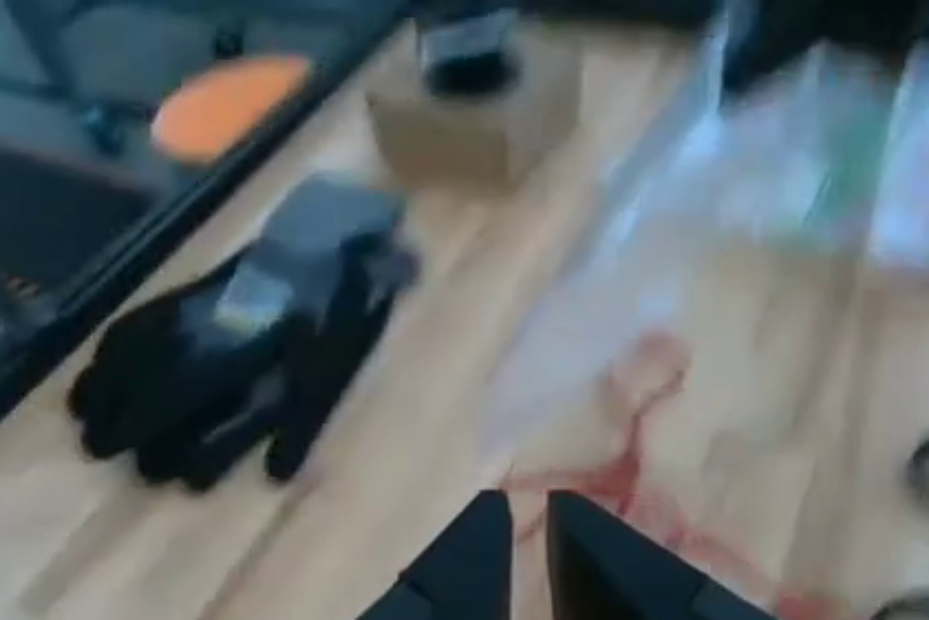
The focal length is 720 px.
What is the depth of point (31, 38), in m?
1.86
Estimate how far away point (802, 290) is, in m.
0.39
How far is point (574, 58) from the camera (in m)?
0.47
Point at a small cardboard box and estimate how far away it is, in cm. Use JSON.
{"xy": [471, 142], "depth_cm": 44.8}
